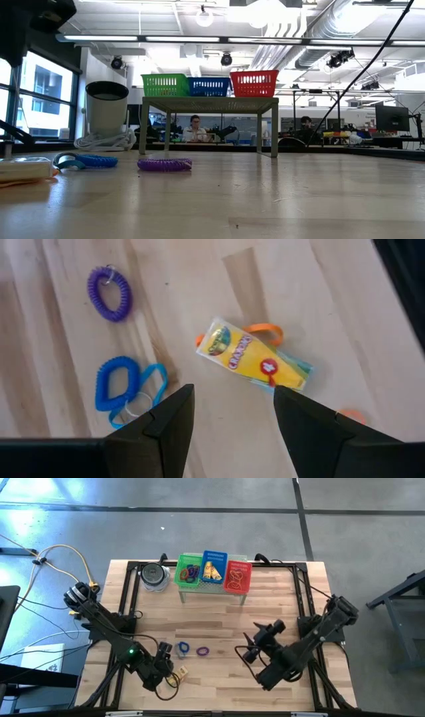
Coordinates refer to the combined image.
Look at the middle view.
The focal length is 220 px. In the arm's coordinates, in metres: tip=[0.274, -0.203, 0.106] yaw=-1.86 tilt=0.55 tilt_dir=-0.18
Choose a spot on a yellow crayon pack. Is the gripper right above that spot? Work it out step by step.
Yellow crayon pack: at (253, 363)
Spot straight below the gripper: (232, 400)
Gap right in the picture ≈ 0.019 m
Gap up in the picture ≈ 0.031 m
Picture right, in the arm's axes = (cos(yaw), sin(yaw)) = (cos(-1.86), sin(-1.86)) = (-0.285, -0.958)
Picture up, in the arm's axes = (-sin(yaw), cos(yaw)) = (0.958, -0.285)
Move = gap right × picture right + gap up × picture up = 0.019 × (-0.285, -0.958) + 0.031 × (0.958, -0.285) = (0.024, -0.027) m
Target = tip + move = (0.274, -0.203) + (0.024, -0.027) = (0.298, -0.230) m
Distance to move = √(0.024² + (-0.027)²) = 0.036 m
Lined up (within 0.02 m)? 0.036 ≥ 0.02, so no
